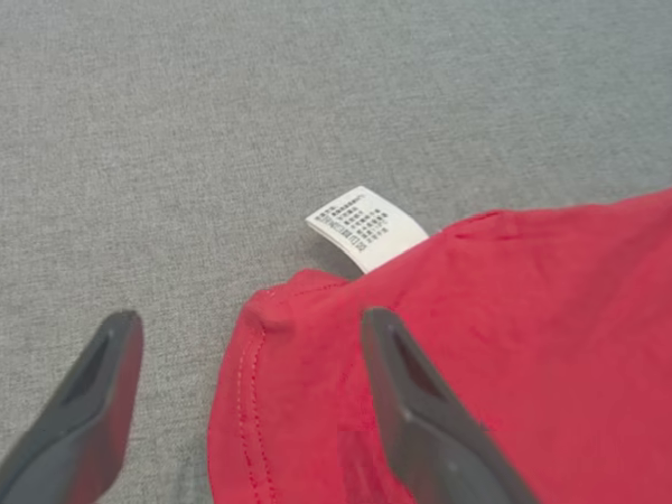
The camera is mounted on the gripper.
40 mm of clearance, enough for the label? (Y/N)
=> Y
